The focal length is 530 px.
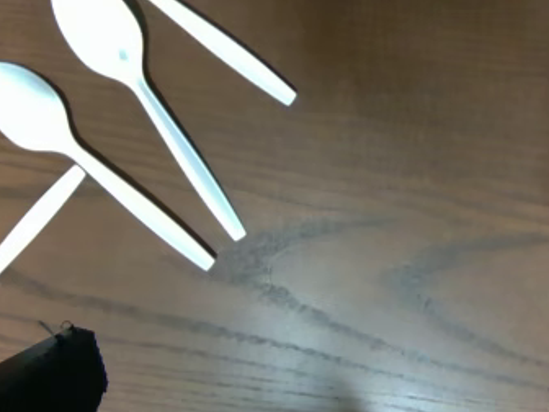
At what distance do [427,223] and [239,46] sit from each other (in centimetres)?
13.9

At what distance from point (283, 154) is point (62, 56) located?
0.436ft

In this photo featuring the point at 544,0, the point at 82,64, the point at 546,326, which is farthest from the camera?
the point at 82,64

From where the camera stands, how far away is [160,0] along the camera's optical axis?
0.945 feet

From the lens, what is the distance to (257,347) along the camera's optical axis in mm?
305

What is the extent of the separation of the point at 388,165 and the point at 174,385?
0.172m

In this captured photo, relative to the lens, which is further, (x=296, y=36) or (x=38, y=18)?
(x=38, y=18)

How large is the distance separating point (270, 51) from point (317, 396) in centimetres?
19.2

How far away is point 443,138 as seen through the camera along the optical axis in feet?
0.901

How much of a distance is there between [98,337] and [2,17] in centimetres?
18.6

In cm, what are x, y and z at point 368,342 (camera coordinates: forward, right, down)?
(29.5, 5.3, 7.5)

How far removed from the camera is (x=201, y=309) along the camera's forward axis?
12.11 inches

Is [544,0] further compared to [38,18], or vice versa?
[38,18]

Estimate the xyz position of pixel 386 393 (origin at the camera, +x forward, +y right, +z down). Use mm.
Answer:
(297, 63, 104)

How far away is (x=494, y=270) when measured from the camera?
0.914 feet

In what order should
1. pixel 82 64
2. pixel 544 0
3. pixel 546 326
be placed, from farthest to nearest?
pixel 82 64
pixel 546 326
pixel 544 0

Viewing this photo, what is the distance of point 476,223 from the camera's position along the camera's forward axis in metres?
0.277

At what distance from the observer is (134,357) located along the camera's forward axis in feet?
1.041

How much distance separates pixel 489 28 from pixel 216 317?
0.217 m

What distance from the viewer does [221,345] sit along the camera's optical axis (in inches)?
12.14

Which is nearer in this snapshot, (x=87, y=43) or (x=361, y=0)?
(x=361, y=0)

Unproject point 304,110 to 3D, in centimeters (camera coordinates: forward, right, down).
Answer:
(28.5, 1.7, -5.2)

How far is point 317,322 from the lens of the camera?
0.298m
